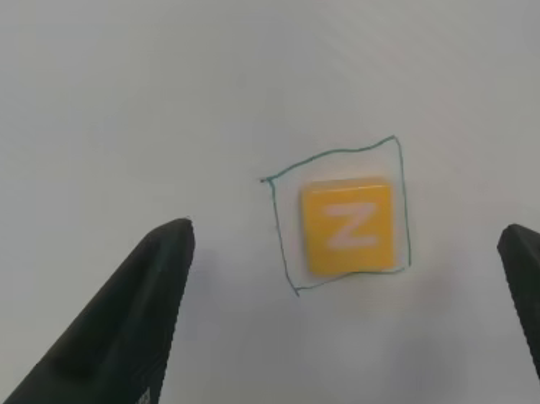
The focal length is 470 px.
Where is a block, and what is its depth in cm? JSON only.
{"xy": [346, 204], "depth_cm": 16.0}
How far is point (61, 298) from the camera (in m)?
0.180
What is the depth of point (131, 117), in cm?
15.8
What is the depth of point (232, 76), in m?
0.155
